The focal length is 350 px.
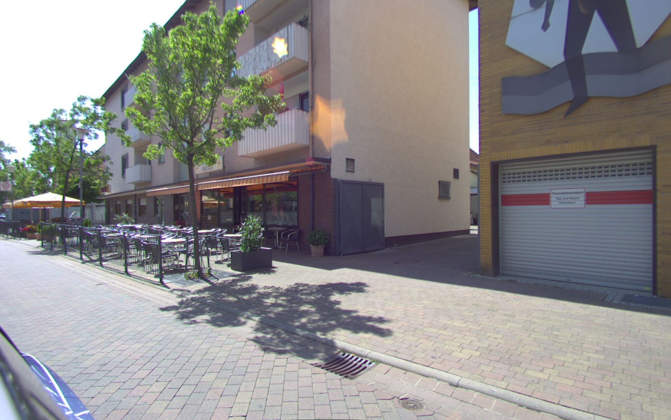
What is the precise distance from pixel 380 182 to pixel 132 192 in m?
20.2

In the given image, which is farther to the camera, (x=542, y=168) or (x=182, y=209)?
(x=182, y=209)

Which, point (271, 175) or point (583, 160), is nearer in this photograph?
point (583, 160)

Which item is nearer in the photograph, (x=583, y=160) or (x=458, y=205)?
(x=583, y=160)

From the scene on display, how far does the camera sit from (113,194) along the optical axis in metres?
32.8

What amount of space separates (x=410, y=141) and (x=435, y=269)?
7205 mm

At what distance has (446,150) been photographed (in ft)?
54.8

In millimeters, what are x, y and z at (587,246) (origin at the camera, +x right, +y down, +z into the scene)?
(4893, 704, 6638)

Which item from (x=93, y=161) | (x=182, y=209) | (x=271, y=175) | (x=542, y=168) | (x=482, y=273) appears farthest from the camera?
(x=182, y=209)

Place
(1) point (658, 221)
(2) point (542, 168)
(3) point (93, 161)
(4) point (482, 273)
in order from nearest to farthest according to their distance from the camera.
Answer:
(1) point (658, 221) < (2) point (542, 168) < (4) point (482, 273) < (3) point (93, 161)

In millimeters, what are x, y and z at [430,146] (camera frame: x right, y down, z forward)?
(4521, -2709, 15681)

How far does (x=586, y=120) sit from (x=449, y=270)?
4105 mm

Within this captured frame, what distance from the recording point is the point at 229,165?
16.2 meters

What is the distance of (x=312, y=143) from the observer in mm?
12025

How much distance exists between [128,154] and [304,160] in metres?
24.3

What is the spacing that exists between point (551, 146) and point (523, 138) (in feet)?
1.90

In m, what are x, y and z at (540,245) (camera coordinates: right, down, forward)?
(4.34, 0.74, 7.20)

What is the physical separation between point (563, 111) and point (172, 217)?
20767 millimetres

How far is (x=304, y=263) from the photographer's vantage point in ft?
33.2

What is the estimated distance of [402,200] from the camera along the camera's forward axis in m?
14.1

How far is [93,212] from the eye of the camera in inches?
1718

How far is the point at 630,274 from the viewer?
6172 mm

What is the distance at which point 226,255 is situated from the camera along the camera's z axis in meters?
11.8
